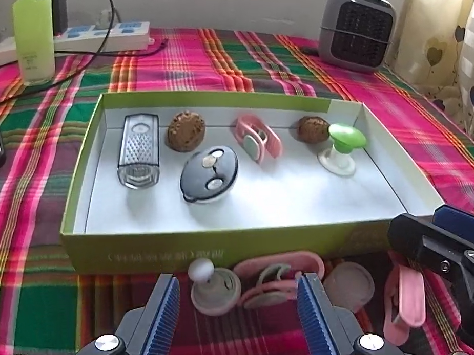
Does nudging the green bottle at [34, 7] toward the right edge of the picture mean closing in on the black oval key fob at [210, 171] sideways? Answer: Yes
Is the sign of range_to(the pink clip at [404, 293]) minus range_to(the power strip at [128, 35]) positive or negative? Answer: Negative
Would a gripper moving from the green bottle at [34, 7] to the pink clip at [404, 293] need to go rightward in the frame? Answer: Yes
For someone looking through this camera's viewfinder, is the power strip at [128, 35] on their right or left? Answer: Left
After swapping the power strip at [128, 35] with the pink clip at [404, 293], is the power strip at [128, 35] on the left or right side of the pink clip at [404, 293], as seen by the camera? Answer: Right
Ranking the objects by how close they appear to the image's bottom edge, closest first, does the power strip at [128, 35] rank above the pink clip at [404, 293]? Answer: No
